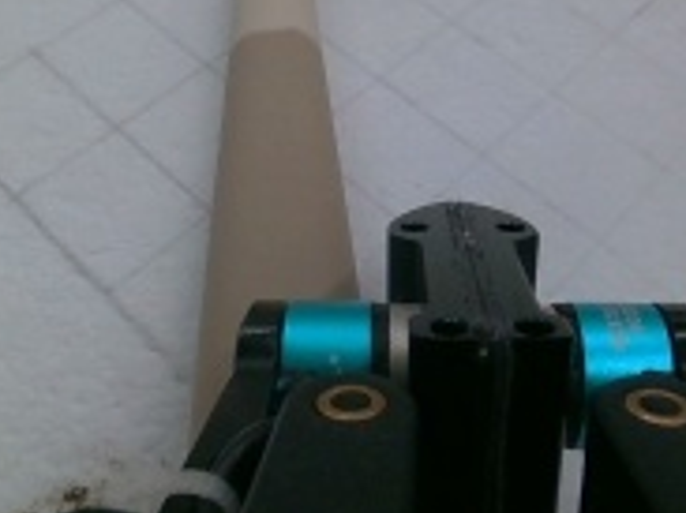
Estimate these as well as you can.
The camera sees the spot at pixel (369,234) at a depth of 12cm.
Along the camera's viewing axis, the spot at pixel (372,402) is 7cm out.
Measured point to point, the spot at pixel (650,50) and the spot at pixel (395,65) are 5cm apart.
